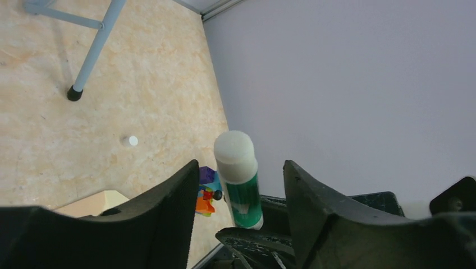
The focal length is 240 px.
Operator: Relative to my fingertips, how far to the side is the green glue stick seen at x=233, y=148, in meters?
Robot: left by 0.003
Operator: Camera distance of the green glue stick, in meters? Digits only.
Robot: 0.102
